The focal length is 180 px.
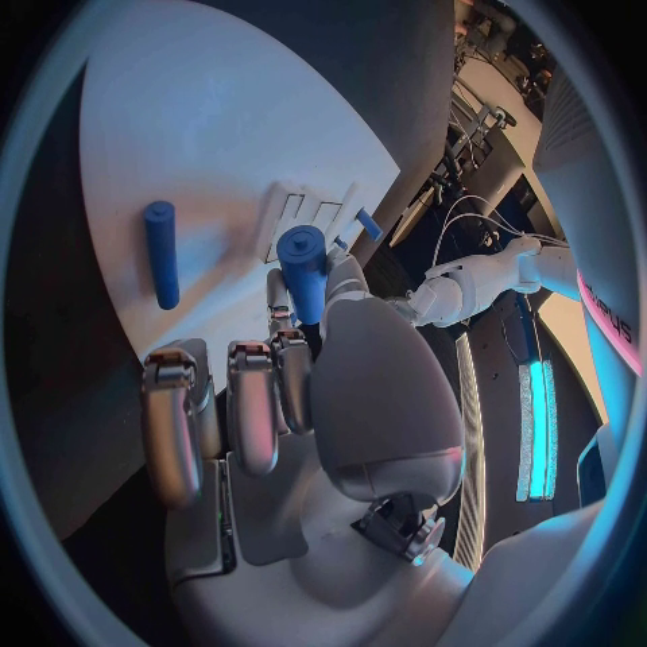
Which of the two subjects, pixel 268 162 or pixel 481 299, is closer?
pixel 268 162

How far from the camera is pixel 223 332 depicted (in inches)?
7.35

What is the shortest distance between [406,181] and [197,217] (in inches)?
17.55

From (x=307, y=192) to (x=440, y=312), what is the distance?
0.32m

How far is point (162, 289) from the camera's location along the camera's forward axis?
0.07m

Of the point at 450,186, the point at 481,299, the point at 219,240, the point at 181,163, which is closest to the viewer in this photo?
the point at 181,163

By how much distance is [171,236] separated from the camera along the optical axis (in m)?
0.06

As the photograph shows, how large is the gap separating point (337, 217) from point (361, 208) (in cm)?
6.1

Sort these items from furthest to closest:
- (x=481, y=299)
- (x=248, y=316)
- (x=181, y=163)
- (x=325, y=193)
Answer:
(x=481, y=299) → (x=248, y=316) → (x=325, y=193) → (x=181, y=163)

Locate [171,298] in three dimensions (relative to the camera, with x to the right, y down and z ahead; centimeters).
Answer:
(-8.0, -1.1, 8.0)

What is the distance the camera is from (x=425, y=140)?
25.2 centimetres

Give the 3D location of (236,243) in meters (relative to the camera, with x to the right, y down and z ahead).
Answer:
(-0.060, -0.046, 0.120)

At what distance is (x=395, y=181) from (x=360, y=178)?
0.17m

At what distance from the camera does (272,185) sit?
10.8cm

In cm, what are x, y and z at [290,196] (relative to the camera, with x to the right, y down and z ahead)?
(-1.9, -6.8, 11.0)

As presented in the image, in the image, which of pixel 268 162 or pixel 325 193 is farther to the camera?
pixel 325 193

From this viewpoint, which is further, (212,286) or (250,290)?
(250,290)

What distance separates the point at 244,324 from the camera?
219 millimetres

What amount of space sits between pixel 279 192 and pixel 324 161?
0.160ft

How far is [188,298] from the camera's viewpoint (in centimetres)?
11.3

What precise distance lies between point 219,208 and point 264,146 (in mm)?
39

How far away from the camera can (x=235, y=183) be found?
0.283ft

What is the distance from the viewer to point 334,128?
10.7 centimetres
